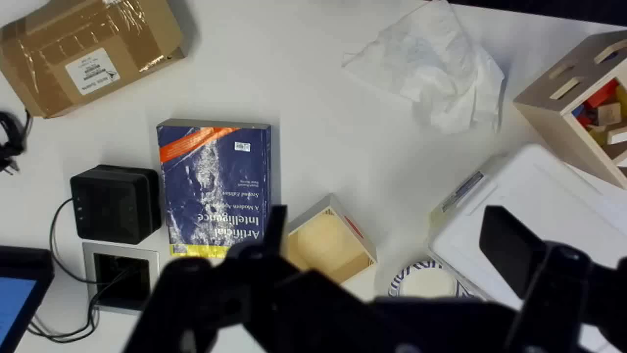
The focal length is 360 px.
The box near column 326, row 242 is how far from the camera (m)? -> Around 0.686 meters
Which one is closer up, point column 9, row 147 or the crumpled tissue near column 431, row 63? -> The crumpled tissue near column 431, row 63
Work out how far point column 359, row 231 is from the camera's viewpoint. (Unit: m) -> Around 0.656 meters
How far is point column 27, row 306 from me, looking through this camera (m)? -> Around 0.618 meters
the depth at point column 324, row 194 (m)? -> Around 0.658 meters
For this image, determine the depth of point column 47, row 146. (Unit: m) -> Around 0.682 meters
In this picture, how far from the camera is point column 212, row 122 (m)? -> Around 0.616 meters
In three-dimensional space, how far apart are the crumpled tissue near column 431, row 63 and the box near column 326, row 242 (m)? -> Around 0.364 meters
